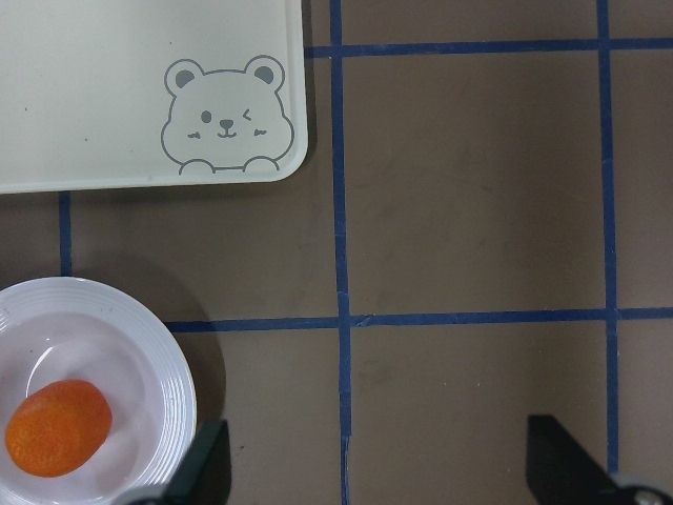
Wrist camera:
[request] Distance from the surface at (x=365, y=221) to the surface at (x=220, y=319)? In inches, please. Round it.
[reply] 6
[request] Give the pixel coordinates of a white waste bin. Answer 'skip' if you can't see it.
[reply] skip
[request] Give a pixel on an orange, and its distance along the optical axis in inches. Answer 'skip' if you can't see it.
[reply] (x=58, y=426), 15 in
